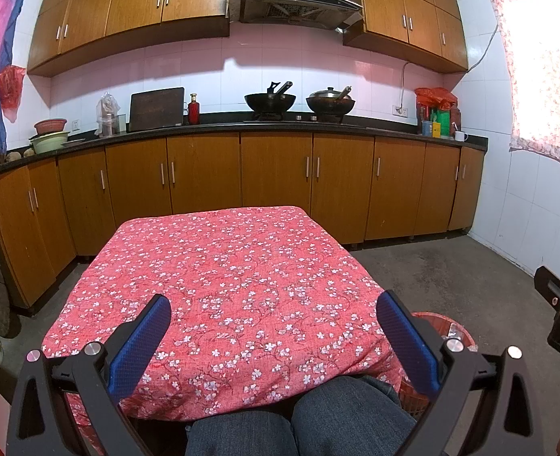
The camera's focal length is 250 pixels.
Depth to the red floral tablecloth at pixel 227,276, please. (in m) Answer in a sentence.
Its depth is about 0.420 m.
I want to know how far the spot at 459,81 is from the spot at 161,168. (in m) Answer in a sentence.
The distance is about 2.535 m.
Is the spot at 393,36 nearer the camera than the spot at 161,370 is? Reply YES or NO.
NO
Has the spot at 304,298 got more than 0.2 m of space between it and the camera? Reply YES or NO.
YES
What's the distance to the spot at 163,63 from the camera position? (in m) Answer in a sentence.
It's 1.385 m away.
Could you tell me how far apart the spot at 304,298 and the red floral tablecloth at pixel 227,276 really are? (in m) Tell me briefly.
Estimated: 0.143 m.
